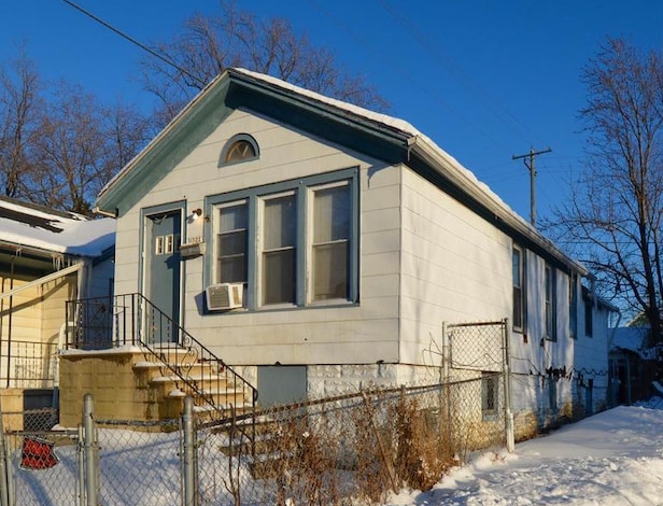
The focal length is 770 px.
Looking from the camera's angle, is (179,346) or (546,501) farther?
(179,346)

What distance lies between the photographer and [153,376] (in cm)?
1049

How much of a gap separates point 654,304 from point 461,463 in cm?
2214

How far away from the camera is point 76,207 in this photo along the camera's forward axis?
36023 mm

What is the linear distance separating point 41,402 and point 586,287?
15.1 meters

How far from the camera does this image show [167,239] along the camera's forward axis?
12691 millimetres

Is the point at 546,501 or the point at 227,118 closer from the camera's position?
the point at 546,501

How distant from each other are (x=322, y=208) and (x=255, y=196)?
1.16 metres

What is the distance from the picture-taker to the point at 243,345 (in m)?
11.4

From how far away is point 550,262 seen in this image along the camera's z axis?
59.0 feet

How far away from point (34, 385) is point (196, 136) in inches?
263

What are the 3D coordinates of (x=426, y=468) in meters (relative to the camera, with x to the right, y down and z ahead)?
(0.91, 2.07, 7.40)

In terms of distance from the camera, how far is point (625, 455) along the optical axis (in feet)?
32.4

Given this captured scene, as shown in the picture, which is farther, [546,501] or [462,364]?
[462,364]

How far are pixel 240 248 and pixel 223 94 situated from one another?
2.44 m

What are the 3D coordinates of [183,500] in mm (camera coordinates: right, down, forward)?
(-975, 1627, 4968)

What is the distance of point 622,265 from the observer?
28.6 m

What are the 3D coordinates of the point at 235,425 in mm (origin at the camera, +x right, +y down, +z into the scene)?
(-720, 1290, 5679)

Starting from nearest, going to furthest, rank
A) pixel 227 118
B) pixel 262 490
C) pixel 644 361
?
1. pixel 262 490
2. pixel 227 118
3. pixel 644 361

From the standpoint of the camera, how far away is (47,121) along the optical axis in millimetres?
36832

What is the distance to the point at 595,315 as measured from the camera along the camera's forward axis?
23.8 meters

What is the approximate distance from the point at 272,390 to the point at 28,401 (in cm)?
579

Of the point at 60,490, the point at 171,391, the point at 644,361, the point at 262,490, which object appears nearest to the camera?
the point at 262,490
